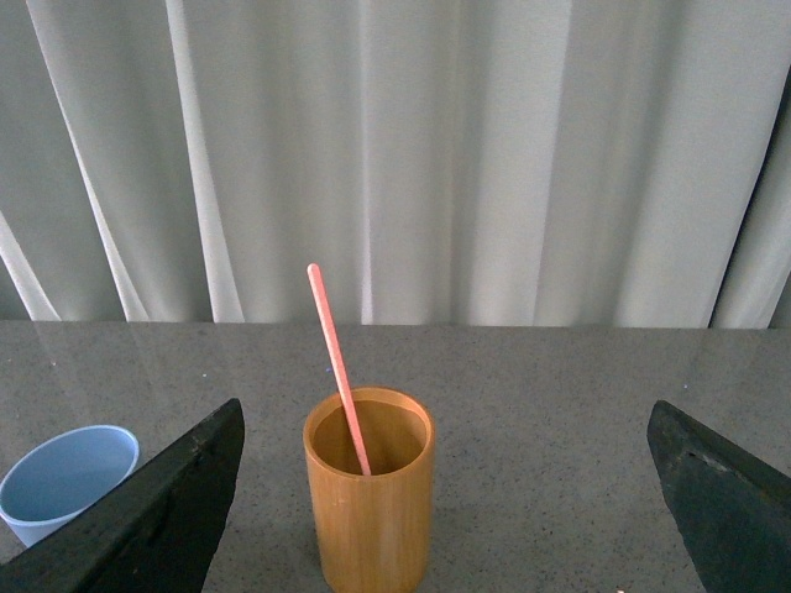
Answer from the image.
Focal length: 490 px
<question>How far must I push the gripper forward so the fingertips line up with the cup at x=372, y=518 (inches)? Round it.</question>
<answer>4 in</answer>
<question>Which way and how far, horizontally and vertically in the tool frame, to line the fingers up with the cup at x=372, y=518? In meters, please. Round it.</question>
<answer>left: 0.02 m, down: 0.19 m</answer>
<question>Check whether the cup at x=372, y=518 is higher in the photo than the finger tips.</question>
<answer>no</answer>
